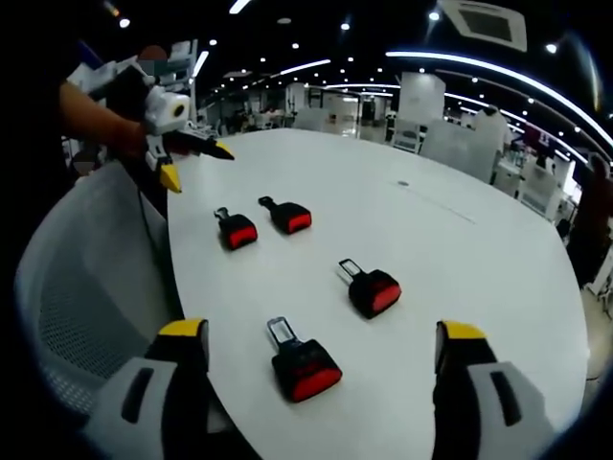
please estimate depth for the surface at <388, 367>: approx. 16.0 centimetres
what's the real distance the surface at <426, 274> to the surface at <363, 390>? approx. 19.2 centimetres
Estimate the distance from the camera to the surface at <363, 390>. approx. 14.2 centimetres
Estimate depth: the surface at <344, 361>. approx. 16.8 centimetres
